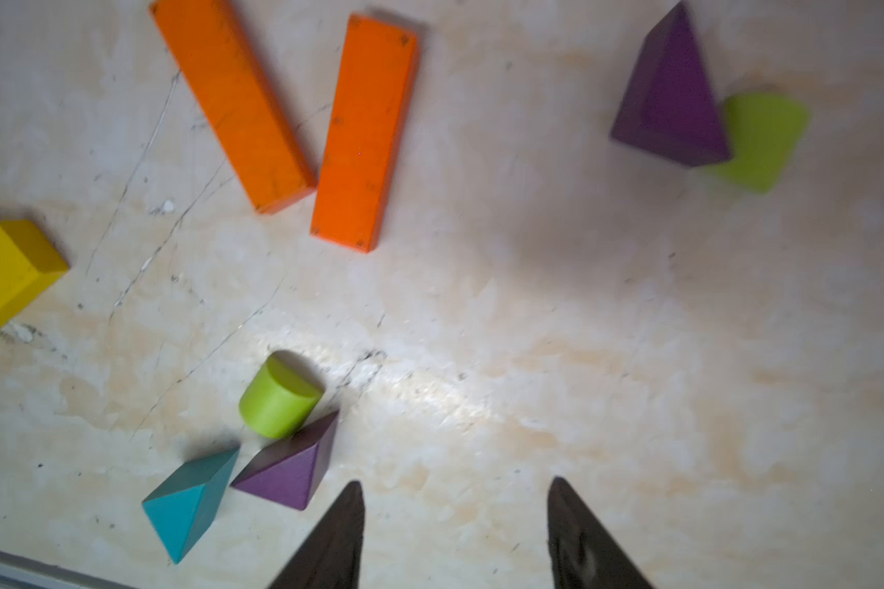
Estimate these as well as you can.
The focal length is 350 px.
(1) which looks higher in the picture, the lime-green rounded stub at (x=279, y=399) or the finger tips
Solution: the lime-green rounded stub at (x=279, y=399)
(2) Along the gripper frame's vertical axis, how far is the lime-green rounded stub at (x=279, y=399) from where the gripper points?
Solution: down: 34 millimetres
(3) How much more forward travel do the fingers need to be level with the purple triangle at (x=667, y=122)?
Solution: around 95 millimetres
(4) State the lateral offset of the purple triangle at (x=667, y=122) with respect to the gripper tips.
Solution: right: 87 millimetres
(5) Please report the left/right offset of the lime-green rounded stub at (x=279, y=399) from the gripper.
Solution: left: 90 millimetres
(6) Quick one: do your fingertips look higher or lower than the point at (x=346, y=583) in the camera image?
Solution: higher
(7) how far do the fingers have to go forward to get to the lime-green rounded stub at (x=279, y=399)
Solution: around 82 millimetres
